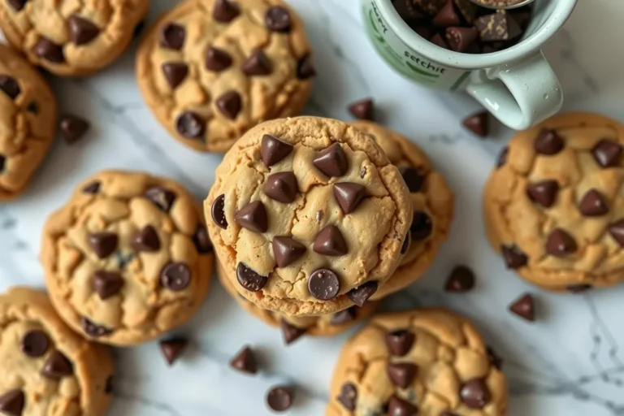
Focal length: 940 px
Question: Could you estimate how far the mug handle is from the camera?
a: 228 millimeters b: 563 millimeters c: 358 millimeters d: 145 millimeters
Answer: c: 358 millimeters

Question: Tell me the distance from the viewpoint to the chocolate chip cookie seen at (307, 216).
a: 181 millimeters b: 348 millimeters
Answer: b: 348 millimeters

Question: Give me the depth of the partially visible cookie seen at (422, 205).
a: 410 millimeters b: 291 millimeters
Answer: a: 410 millimeters

Question: Is point (314, 221) or is point (96, 10) the farther one from the camera?
a: point (96, 10) b: point (314, 221)
Answer: a: point (96, 10)

Question: From point (623, 197), how far is the chocolate chip cookie seen at (307, 216)?
a: 152 millimeters b: 92 millimeters
Answer: a: 152 millimeters

